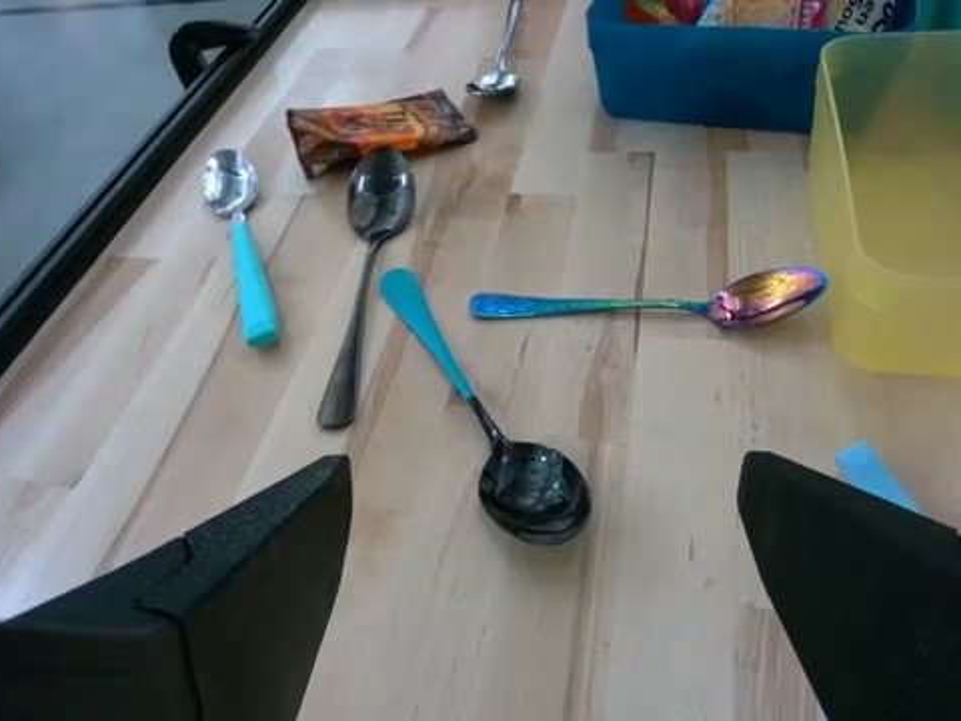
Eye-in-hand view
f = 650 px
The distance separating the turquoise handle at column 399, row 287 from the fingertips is 27.2 centimeters.
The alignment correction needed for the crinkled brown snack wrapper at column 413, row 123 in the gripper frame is 6.5 centimeters to the left and 6.1 centimeters up.
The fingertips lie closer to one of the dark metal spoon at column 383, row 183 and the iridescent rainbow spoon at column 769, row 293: the iridescent rainbow spoon.
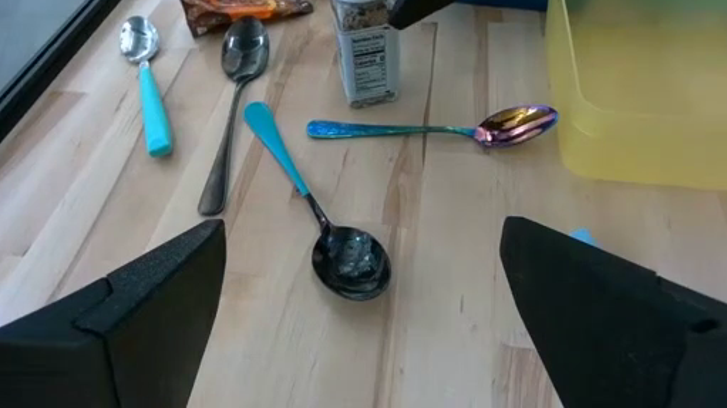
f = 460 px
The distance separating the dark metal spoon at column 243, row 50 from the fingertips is 32.1 centimeters.
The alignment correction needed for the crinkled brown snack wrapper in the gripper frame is 6.6 centimeters to the left and 4.5 centimeters up.
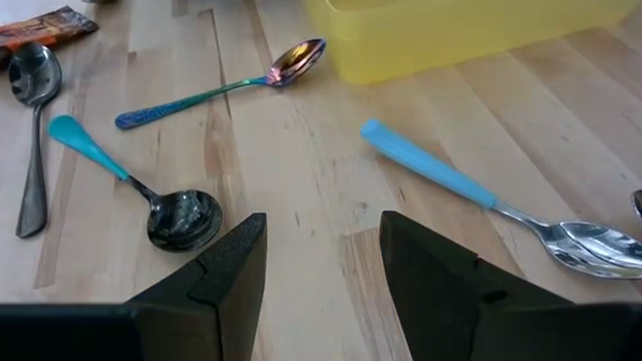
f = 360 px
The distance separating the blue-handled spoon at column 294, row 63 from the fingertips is 19.6 centimeters.
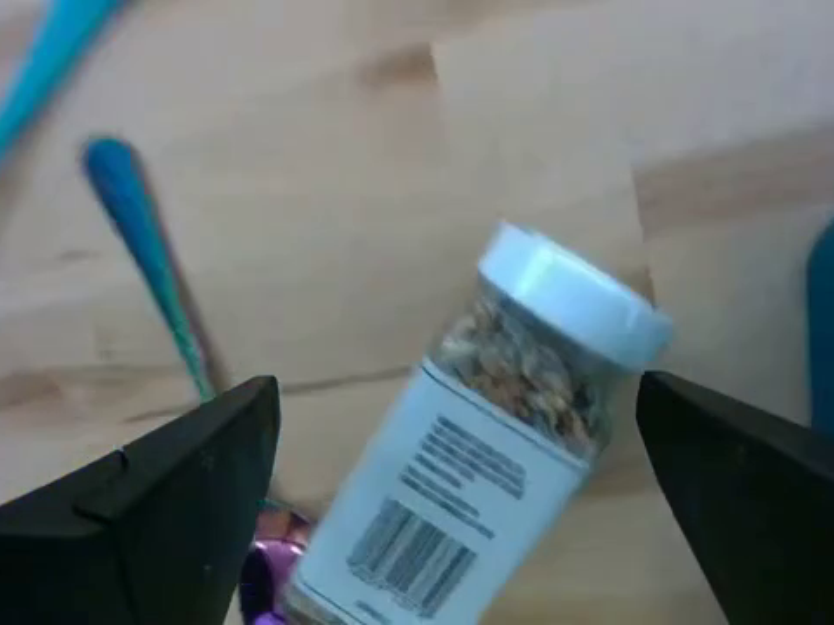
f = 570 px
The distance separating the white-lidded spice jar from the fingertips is 1.2 centimeters.
